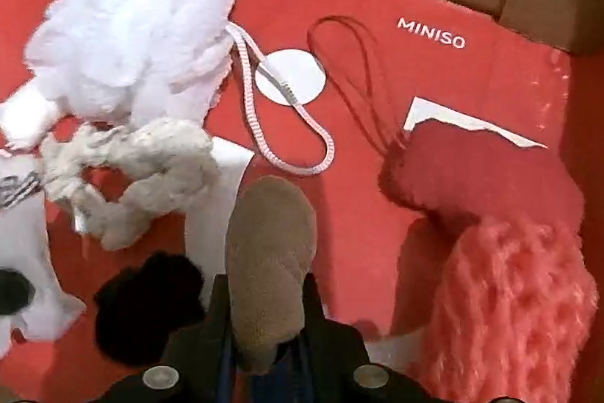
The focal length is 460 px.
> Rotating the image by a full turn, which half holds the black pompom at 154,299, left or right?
left
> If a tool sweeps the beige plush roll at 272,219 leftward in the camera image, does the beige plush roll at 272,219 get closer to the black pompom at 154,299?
yes
